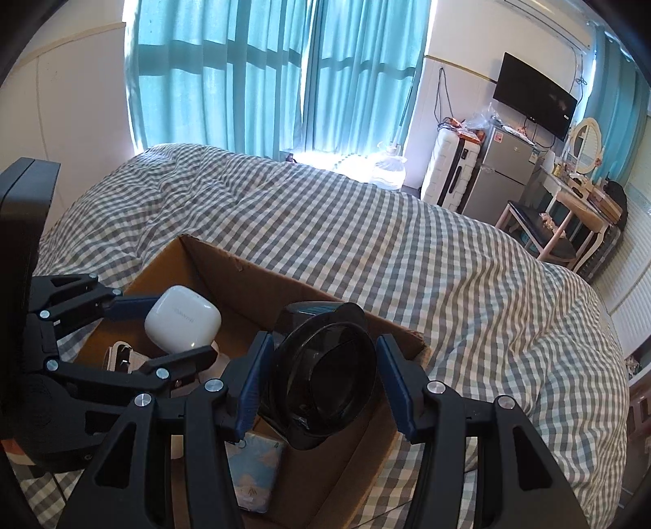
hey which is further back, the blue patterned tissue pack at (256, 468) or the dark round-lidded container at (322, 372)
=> The blue patterned tissue pack
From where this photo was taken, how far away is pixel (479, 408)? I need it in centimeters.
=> About 6.3 centimeters
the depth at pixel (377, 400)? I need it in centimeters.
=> About 20.8 centimeters
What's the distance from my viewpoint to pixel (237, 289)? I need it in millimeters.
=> About 213 millimeters
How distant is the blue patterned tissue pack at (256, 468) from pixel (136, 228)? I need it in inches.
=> About 15.1 inches
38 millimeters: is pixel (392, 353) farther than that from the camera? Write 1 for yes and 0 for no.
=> 1
